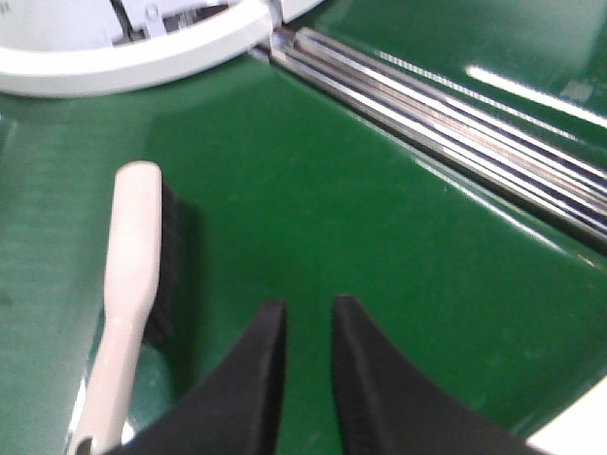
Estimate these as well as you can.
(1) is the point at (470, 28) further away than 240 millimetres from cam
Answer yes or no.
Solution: yes
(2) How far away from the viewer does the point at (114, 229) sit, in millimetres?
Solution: Depth: 366 millimetres.
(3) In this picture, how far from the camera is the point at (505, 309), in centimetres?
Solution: 35.2 centimetres or so.
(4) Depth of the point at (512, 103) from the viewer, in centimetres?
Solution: Around 48.9 centimetres.
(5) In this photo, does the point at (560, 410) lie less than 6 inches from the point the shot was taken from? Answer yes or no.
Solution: no
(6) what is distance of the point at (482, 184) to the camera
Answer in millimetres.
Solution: Approximately 430 millimetres.
